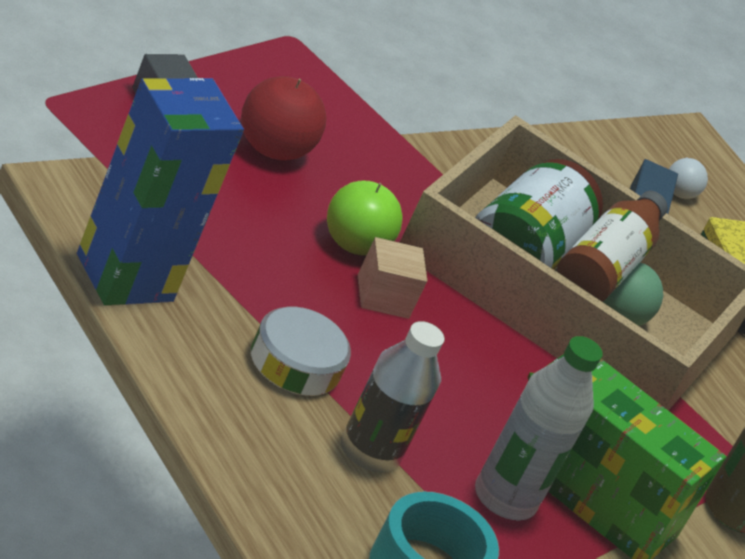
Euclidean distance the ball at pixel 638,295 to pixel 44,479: 2.8 feet
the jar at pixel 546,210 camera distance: 8.3 feet
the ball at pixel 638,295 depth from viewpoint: 8.4 feet
